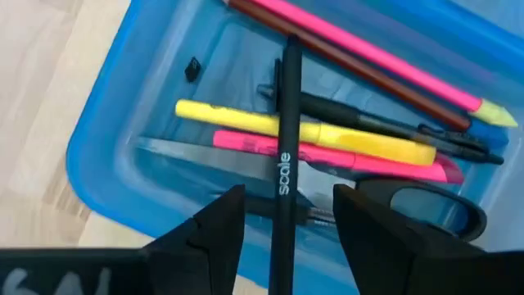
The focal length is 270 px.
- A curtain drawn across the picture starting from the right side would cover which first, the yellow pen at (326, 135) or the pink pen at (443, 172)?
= the pink pen
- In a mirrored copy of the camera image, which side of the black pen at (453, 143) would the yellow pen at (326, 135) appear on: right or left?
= right
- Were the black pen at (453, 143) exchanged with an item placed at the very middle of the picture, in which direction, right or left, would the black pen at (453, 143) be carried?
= left
